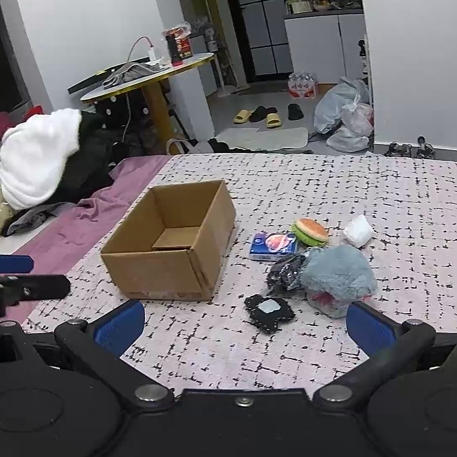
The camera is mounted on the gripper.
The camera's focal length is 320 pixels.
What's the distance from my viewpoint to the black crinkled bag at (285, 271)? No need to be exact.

About 42 centimetres.

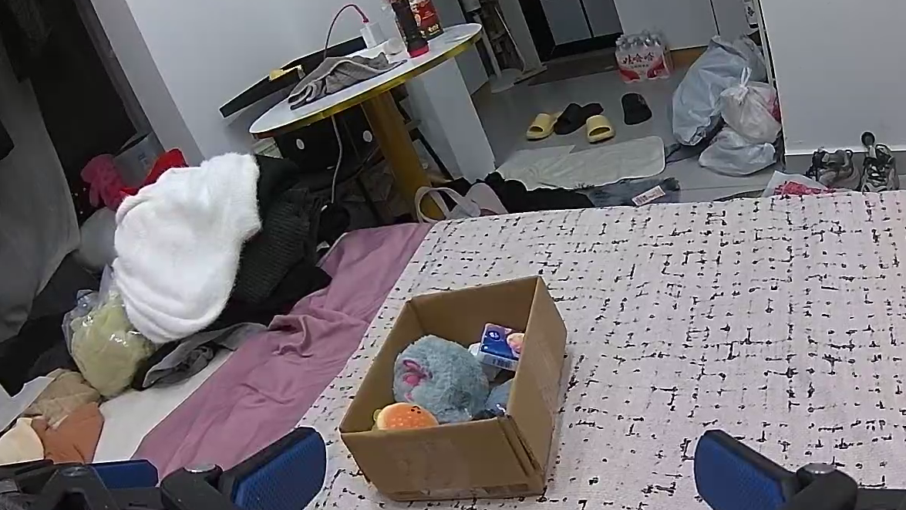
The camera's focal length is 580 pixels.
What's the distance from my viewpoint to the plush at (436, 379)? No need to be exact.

About 53 centimetres.

